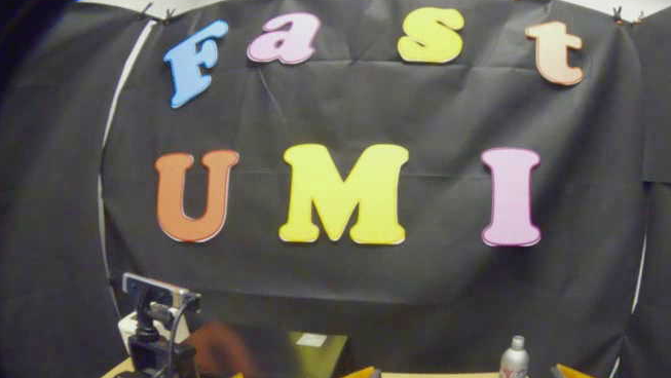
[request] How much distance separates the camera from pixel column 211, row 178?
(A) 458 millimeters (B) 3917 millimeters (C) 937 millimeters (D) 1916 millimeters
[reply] (C)
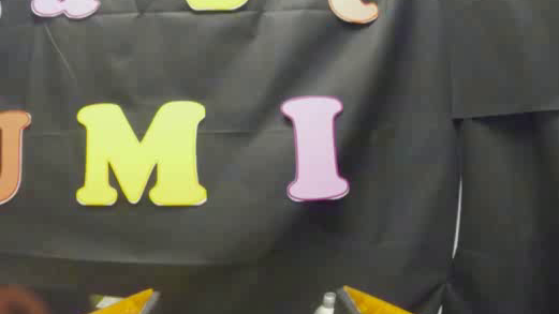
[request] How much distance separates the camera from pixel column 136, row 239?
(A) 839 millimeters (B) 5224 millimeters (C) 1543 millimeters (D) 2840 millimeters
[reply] (A)
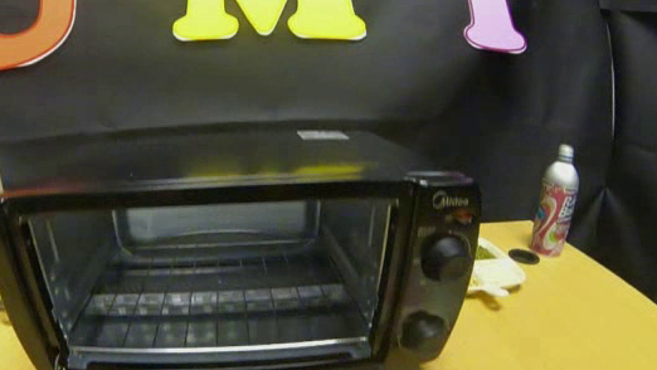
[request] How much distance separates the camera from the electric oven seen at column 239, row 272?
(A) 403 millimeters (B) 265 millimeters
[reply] (A)
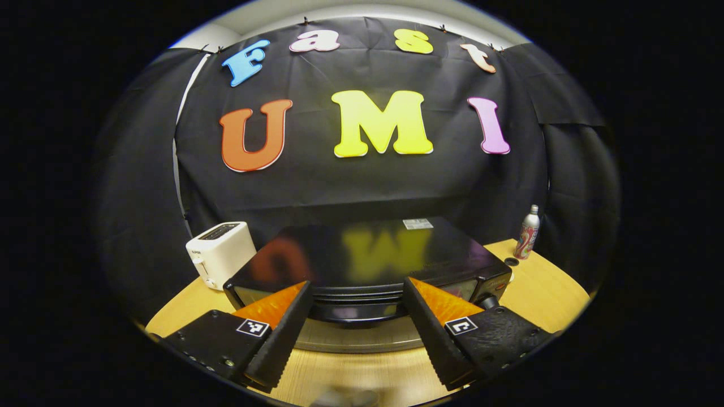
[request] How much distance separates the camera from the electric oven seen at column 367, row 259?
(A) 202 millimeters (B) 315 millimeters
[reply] (A)
